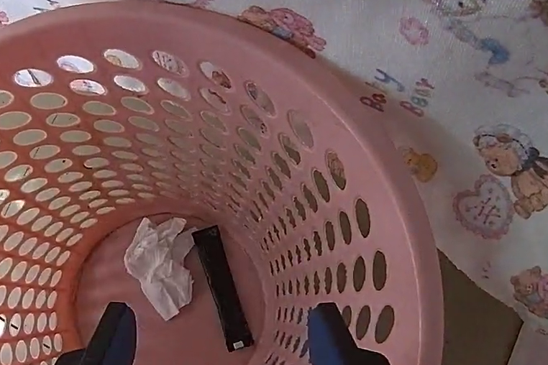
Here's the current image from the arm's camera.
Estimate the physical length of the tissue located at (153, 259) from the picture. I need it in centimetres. 7.0 centimetres
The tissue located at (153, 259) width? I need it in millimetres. 48 millimetres
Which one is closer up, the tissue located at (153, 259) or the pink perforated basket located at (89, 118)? the pink perforated basket
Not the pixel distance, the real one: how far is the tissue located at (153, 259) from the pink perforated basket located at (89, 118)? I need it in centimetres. 14.6 centimetres
